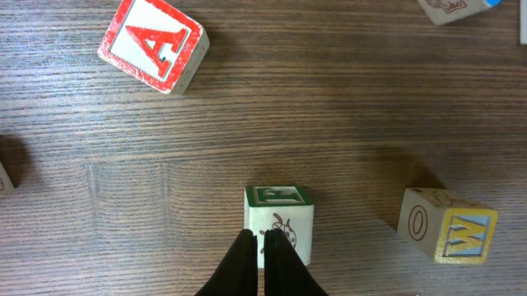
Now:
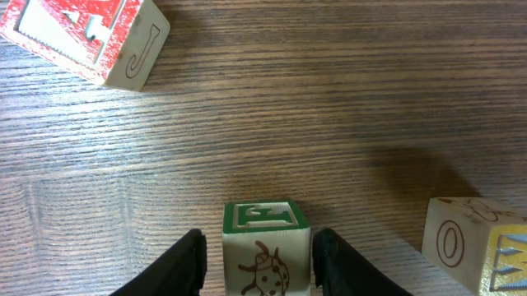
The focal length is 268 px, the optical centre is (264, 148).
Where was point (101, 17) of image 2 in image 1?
[171, 44]
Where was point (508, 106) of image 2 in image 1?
[470, 118]
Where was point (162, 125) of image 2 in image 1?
[198, 122]
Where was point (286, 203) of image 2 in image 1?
[294, 187]
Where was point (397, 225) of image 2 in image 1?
[379, 208]
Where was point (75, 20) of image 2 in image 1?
[152, 46]
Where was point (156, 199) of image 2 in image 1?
[190, 180]
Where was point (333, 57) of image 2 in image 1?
[335, 73]
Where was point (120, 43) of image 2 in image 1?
[184, 64]
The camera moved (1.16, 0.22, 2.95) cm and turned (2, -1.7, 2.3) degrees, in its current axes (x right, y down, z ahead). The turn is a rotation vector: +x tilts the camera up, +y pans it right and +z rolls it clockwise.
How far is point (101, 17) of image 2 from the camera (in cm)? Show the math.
Match in image 1: (171, 44)
Lens distortion: small
Corrected for the turn = (171, 44) rotated by (-2, 1.7, -2.3) degrees = (177, 59)
Disparity in x = 177 - 101 = 76 px
Pixels from centre = 177 - 264 = -87 px
Depth = (focal length * move right - pixels from centre * move ahead) / disparity = (268 * 1.16 - (-87) * 2.95) / 76 = (310.88 - (-256.65)) / 76 = 567.53 / 76 = 7.5 cm
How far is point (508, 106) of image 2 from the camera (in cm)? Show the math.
Match in image 1: (470, 118)
Lens distortion: small
Corrected for the turn = (470, 118) rotated by (-2, 1.7, -2.3) degrees = (481, 118)
Disparity in x = 481 - 508 = -27 px
Pixels from centre = 481 - 264 = 217 px
Depth = (focal length * move right - pixels from centre * move ahead) / disparity = (268 * 1.16 - 217 * 2.95) / (-27) = (310.88 - 640.15) / (-27) = -329.27 / (-27) = 12.2 cm
